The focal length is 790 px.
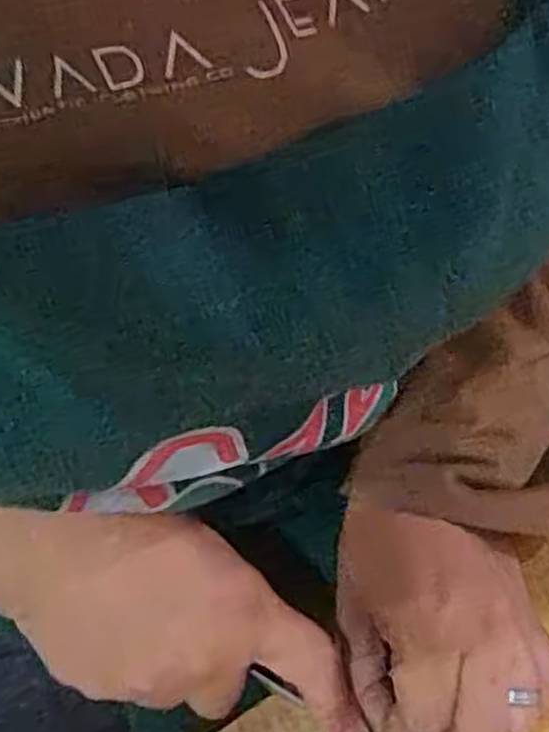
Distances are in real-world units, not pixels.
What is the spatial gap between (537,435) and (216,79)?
0.779 feet

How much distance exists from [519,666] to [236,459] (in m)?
0.135

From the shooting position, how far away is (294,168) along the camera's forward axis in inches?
6.42

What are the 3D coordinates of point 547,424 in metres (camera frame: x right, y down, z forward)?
(0.119, 0.025, 0.336)

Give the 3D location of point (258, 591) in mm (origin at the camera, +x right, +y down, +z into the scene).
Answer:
(-5, 82, 296)

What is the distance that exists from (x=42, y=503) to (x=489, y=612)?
0.155m

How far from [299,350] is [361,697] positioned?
0.540 ft

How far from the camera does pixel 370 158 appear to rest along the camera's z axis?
0.540 feet

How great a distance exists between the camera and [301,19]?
0.490ft

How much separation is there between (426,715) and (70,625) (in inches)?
5.08

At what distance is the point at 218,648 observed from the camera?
0.286m

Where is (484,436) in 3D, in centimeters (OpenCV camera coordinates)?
(8.6, 2.8, 31.5)

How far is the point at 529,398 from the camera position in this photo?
1.075ft

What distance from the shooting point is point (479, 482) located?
310 mm

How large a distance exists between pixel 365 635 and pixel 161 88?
0.754ft

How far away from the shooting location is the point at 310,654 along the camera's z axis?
292 mm

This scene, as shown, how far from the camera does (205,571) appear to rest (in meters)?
0.287

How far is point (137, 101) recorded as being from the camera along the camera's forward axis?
15.3 centimetres
